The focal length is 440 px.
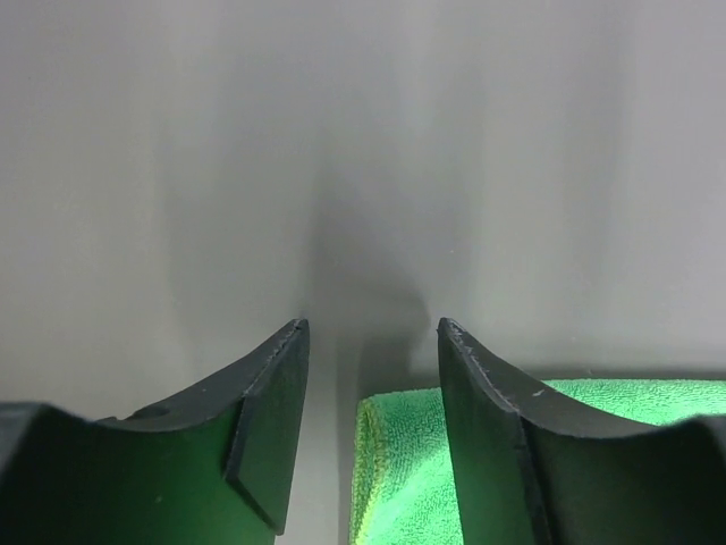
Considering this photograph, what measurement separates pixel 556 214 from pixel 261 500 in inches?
5.32

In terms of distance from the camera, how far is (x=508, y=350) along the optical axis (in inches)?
6.54

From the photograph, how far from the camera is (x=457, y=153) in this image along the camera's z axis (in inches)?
6.06

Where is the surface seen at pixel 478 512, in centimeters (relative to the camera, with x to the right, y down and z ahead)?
(2.3, 5.0, 9.2)

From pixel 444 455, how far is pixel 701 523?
134mm

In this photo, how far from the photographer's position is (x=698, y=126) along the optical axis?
16.8 centimetres

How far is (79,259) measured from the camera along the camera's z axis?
0.138 metres

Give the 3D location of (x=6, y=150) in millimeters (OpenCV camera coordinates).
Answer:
(-109, -37, 131)

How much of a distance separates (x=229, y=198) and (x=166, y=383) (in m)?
0.065

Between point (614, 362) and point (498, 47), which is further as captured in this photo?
point (614, 362)

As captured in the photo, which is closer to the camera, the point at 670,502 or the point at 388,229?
the point at 670,502

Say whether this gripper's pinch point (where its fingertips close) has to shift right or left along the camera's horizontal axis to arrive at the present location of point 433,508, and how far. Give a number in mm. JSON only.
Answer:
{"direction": "right", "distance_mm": 24}

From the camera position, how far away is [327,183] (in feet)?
0.485

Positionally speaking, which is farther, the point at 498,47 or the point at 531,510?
the point at 498,47

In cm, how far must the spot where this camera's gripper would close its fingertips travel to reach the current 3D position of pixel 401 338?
1.5

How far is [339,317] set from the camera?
0.506 ft

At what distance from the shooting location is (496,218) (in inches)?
6.26

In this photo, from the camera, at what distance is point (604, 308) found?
0.171 meters

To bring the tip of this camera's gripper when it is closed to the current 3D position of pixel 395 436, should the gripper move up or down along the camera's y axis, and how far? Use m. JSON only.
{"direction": "down", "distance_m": 0.036}

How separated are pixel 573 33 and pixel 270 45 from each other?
10.6 cm

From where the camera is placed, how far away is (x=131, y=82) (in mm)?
135

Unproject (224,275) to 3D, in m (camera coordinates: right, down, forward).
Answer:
(-0.048, 0.001, 0.146)

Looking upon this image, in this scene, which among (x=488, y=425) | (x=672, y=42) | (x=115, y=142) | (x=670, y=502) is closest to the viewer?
(x=670, y=502)

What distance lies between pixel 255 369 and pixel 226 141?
0.259 feet

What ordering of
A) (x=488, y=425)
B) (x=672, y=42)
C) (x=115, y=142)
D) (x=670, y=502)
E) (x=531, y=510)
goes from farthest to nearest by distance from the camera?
(x=672, y=42) → (x=115, y=142) → (x=488, y=425) → (x=531, y=510) → (x=670, y=502)

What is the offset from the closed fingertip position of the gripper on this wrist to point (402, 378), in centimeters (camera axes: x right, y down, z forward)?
(1.1, 1.9, 1.2)

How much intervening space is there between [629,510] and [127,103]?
0.155 meters
